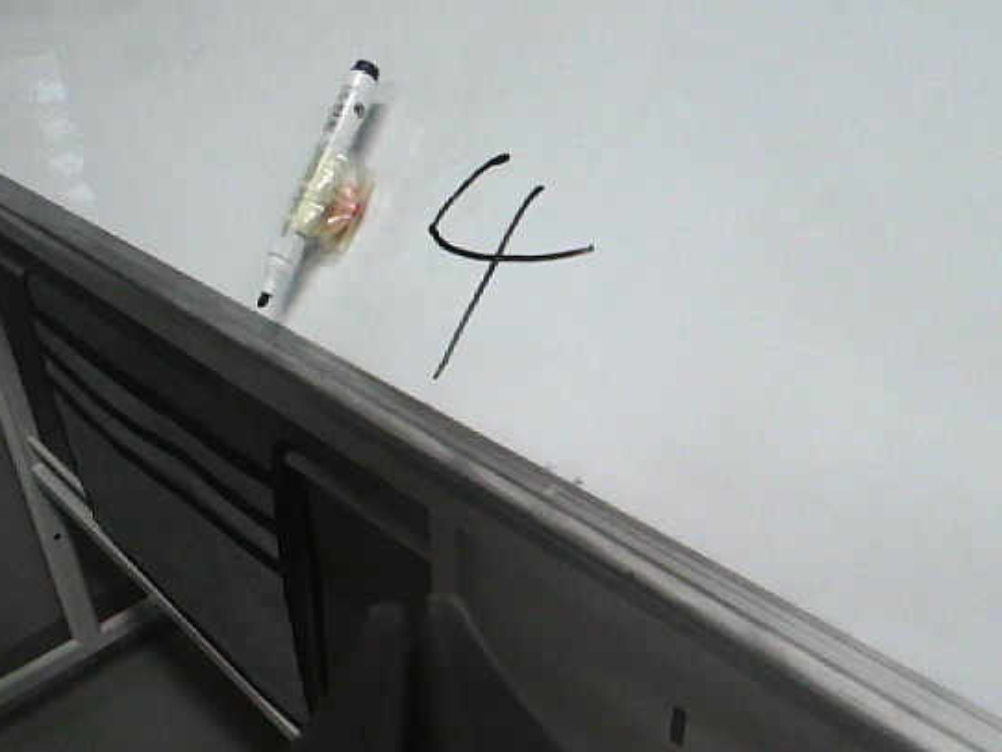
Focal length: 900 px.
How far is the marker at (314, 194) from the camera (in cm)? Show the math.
Physical size: about 12.6 cm
Endpoints: (268, 302), (371, 63)
Apparent size = sqrt((371 - 268)^2 + (302 - 63)^2) = 260 px
Distance = focal length * physical size / apparent size = 900 * 12.6 / 260 = 43.6 cm
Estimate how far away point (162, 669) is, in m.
1.400
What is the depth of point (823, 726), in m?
0.337
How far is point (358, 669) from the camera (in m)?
0.094
